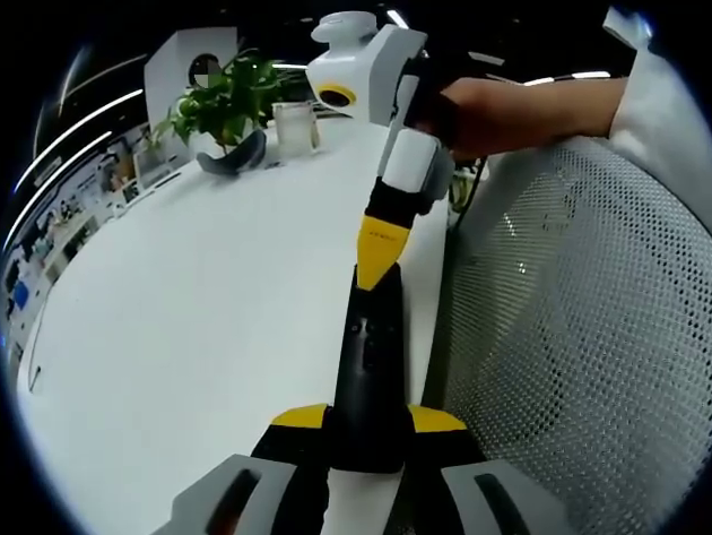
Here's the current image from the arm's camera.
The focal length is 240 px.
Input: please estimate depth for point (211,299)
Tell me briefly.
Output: About 19 cm from the camera.
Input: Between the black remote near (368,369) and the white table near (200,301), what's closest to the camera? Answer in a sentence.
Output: The black remote is closer.
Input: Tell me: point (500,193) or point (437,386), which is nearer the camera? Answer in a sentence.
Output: I'd say point (437,386).
